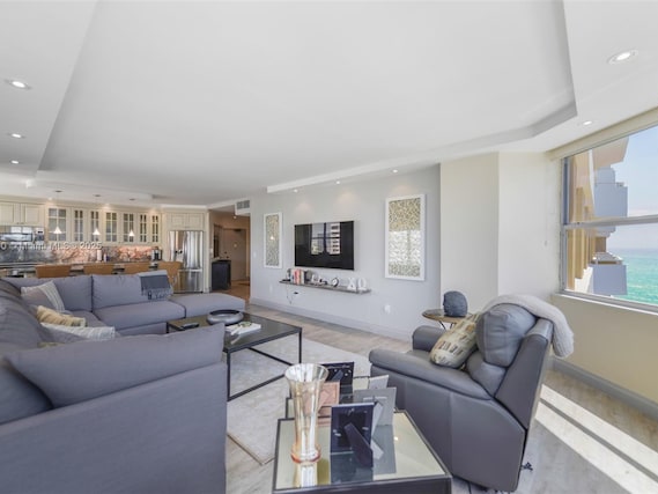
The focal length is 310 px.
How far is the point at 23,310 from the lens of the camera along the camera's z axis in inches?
81.7

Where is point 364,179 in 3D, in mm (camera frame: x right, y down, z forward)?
(551, -1041, 4753)

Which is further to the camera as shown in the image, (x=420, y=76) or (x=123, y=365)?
(x=420, y=76)

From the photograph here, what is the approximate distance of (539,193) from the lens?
134 inches

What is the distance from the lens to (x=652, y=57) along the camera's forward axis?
5.72 feet

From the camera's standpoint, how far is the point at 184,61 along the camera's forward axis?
186 cm

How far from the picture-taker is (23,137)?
2867mm

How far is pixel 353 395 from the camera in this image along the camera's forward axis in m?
1.40

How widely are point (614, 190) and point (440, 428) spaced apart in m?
2.84

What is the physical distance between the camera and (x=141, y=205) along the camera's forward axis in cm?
787

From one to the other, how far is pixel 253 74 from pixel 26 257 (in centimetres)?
785

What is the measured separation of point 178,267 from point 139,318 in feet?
13.1

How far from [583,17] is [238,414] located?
124 inches

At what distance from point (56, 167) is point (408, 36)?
201 inches

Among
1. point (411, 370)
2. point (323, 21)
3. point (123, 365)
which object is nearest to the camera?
point (123, 365)

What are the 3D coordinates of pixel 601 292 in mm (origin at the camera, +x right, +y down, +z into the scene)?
(2679, 443, 3053)

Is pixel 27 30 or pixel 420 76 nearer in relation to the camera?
pixel 27 30

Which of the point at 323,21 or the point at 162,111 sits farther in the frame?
the point at 162,111

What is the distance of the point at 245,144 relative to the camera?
3400 mm

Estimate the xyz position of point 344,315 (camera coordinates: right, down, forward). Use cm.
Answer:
(25, 114, 512)

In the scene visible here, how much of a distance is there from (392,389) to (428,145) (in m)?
2.92

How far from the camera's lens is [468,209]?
354 centimetres

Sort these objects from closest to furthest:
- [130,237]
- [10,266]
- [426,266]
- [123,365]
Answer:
[123,365] → [426,266] → [10,266] → [130,237]
